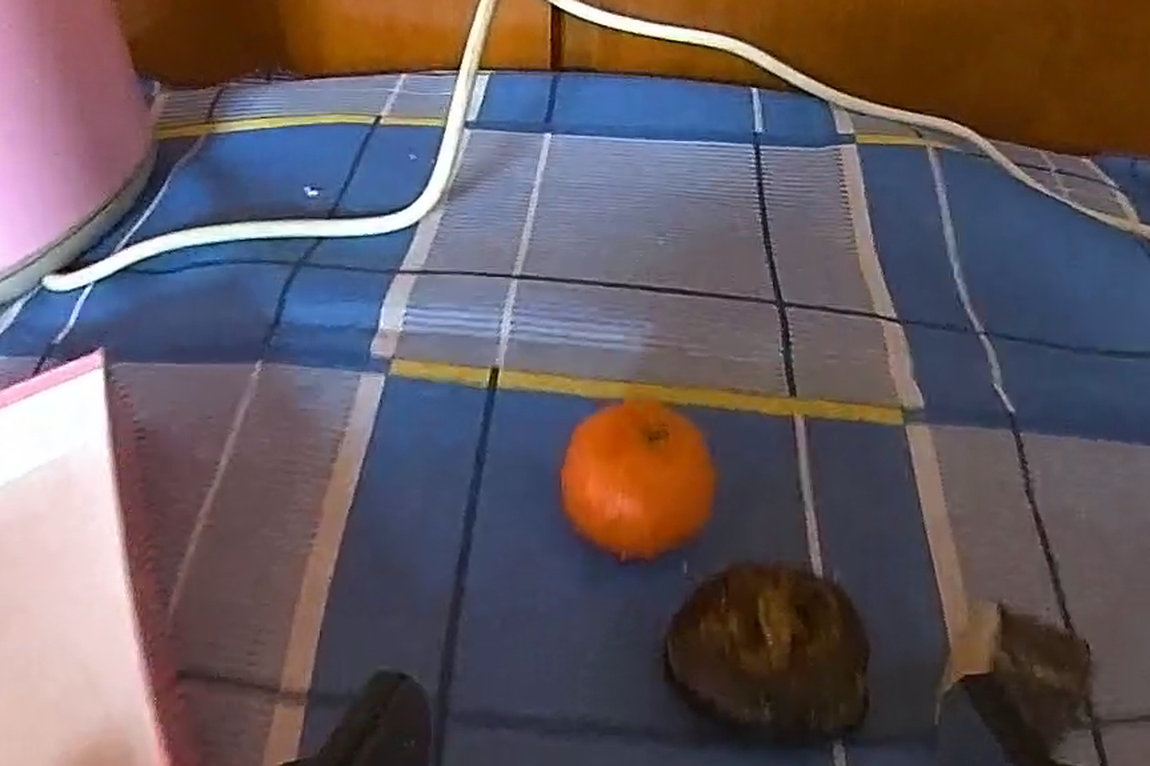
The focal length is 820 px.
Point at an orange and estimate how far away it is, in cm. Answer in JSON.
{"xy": [638, 484], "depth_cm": 20.0}
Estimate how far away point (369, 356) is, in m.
0.248
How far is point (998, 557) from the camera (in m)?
0.236
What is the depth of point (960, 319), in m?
0.303
